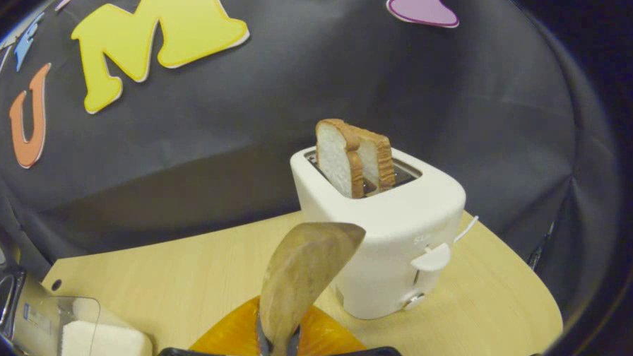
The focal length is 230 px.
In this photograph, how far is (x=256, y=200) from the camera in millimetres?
418

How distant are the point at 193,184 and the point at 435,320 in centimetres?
43.9

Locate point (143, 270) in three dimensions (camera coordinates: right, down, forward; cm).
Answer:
(-31.4, 18.5, 30.7)

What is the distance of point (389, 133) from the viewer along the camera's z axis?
1.316 ft

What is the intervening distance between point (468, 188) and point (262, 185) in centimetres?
46.2

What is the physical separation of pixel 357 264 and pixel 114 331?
34.1 cm

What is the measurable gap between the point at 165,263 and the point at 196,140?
0.256 m

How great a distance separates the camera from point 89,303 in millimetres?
208

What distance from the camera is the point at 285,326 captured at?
8.2 centimetres

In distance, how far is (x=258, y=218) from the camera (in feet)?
1.434

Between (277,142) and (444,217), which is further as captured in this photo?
(277,142)

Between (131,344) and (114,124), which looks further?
(114,124)

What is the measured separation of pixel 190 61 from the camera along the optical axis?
0.286m

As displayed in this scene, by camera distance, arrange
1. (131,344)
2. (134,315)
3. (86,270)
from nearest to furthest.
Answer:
1. (131,344)
2. (134,315)
3. (86,270)

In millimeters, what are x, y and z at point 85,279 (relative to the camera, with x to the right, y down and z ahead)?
(-501, 232, 267)

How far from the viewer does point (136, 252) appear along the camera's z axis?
1.178ft

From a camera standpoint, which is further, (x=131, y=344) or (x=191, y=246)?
(x=191, y=246)

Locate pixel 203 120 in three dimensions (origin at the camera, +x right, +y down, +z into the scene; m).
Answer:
(-0.172, -0.111, 0.333)

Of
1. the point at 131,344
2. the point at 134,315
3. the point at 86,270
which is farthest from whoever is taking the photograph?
the point at 86,270

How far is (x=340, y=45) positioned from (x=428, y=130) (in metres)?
0.231

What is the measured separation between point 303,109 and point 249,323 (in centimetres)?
33.6

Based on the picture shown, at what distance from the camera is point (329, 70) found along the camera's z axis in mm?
333

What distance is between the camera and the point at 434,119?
15.63 inches
